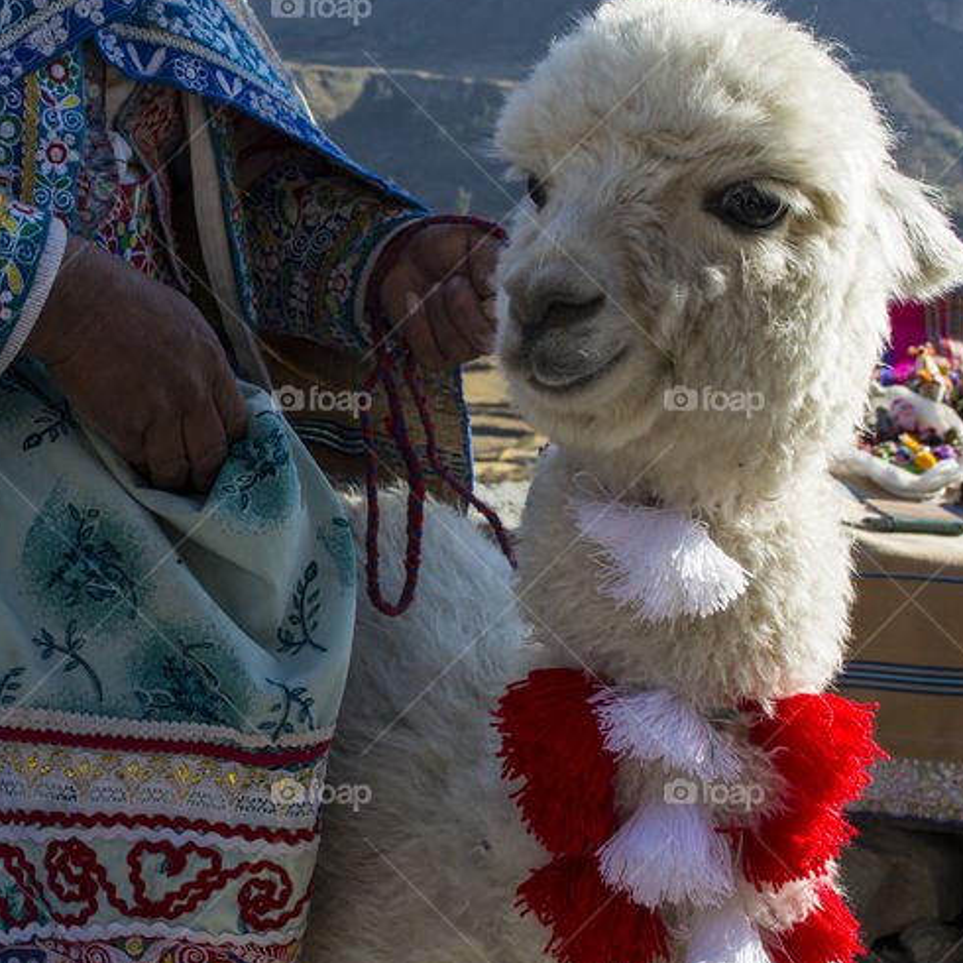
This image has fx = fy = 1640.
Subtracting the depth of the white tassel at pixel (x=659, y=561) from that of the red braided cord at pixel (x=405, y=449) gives 0.163 metres.
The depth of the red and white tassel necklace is 0.765 metres.
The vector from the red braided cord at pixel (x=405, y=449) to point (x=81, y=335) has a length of 0.232 metres.
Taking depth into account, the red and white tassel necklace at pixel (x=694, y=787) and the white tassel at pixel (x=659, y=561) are 0.110 metres apart.
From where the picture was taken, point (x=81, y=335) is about 0.751 metres away.
